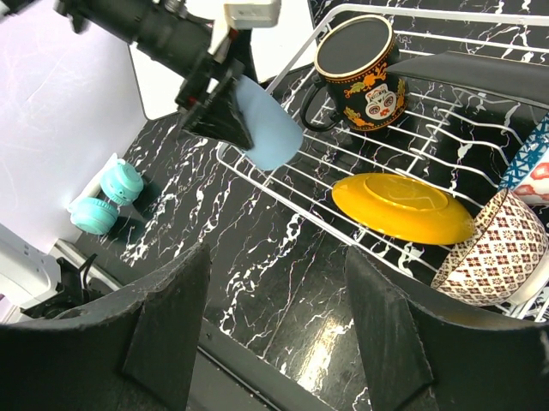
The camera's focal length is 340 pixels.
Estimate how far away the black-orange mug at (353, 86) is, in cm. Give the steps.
True size ≈ 14.4 cm
Edges: (353, 18), (353, 128)
Size in pixels = 128 - 18 = 110 px
Depth = focal length * true size / size in pixels = 340 * 14.4 / 110 = 44.5 cm
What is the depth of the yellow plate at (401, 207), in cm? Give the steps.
True size ≈ 14.4 cm
Edges: (333, 186), (473, 229)
Size in pixels = sqrt((473 - 333)^2 + (229 - 186)^2) = 146 px
Depth = focal length * true size / size in pixels = 340 * 14.4 / 146 = 33.5 cm
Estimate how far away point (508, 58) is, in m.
0.466
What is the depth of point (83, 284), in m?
0.531
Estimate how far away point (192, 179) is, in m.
0.659
